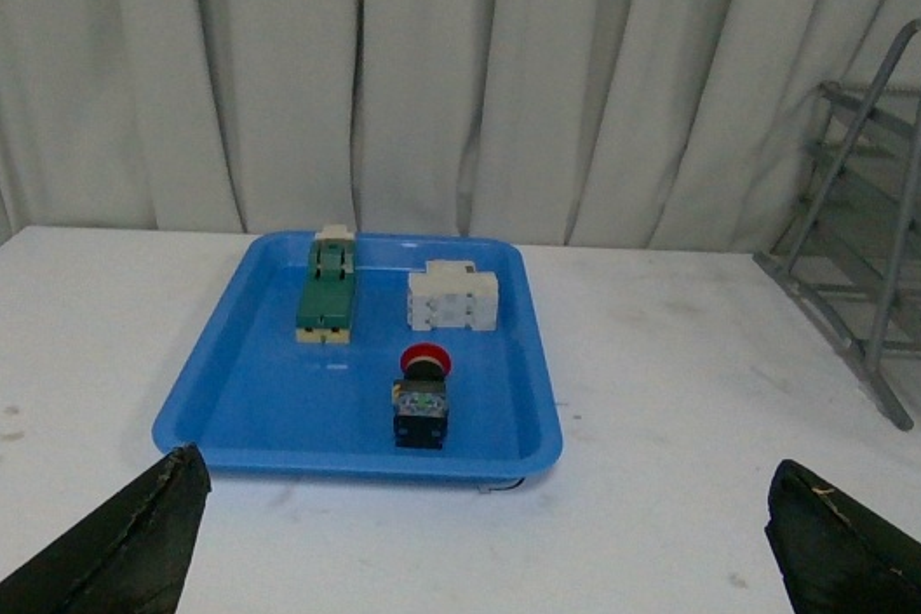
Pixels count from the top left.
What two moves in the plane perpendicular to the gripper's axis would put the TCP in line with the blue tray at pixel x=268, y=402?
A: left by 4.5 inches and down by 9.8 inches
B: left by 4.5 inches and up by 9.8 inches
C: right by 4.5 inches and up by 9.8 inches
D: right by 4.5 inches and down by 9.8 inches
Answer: A
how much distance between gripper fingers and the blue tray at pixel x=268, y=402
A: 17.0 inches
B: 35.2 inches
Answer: A
